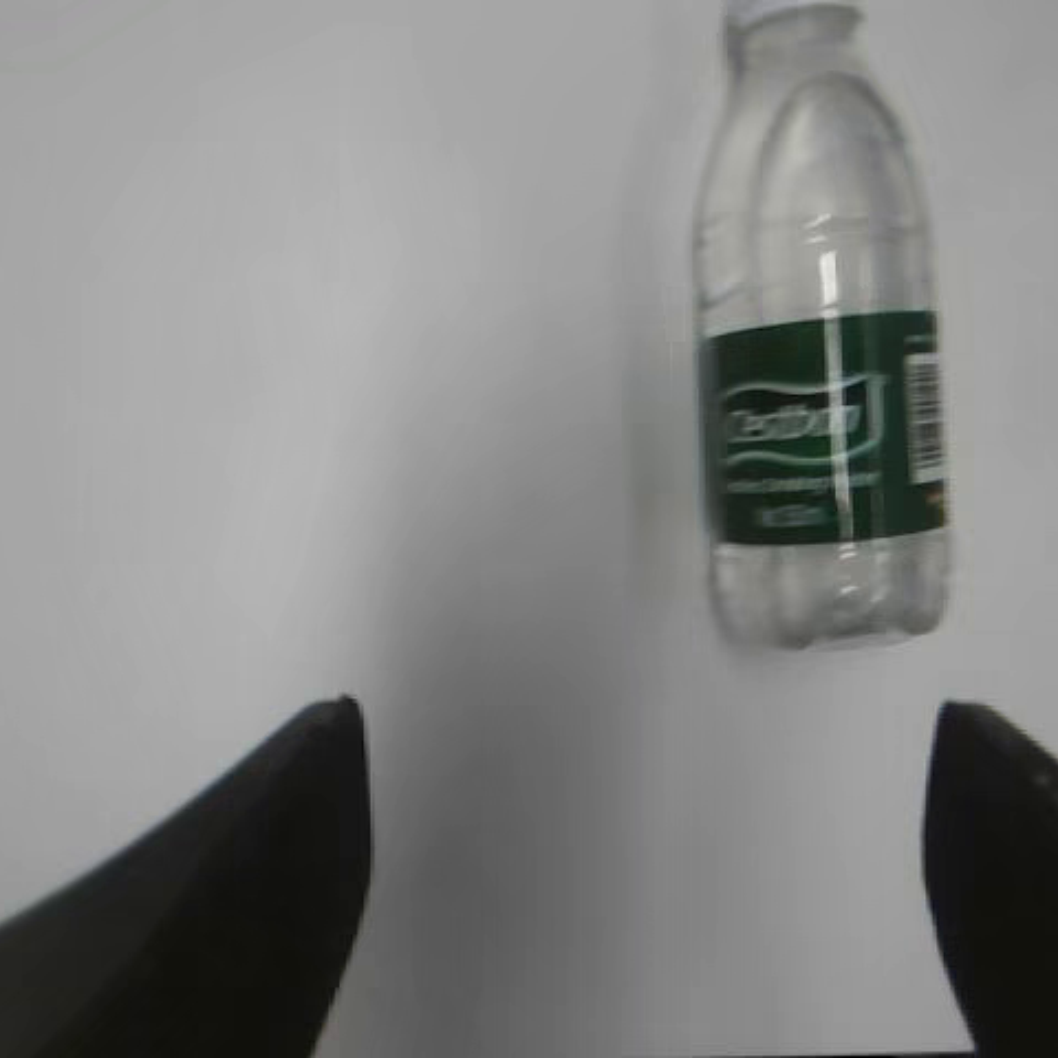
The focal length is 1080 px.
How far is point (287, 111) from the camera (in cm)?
27.9
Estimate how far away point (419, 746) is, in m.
0.293
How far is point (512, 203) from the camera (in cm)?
29.0
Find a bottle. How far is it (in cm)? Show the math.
Pixel: (814, 276)
Edges: (699, 328), (934, 315)
Size in the image = √((934 - 699)² + (328 - 315)²) = 235 px
True size ≈ 5.7 cm
Depth = focal length × true size / size in the image = 1080 × 5.7 / 235 = 26.2 cm
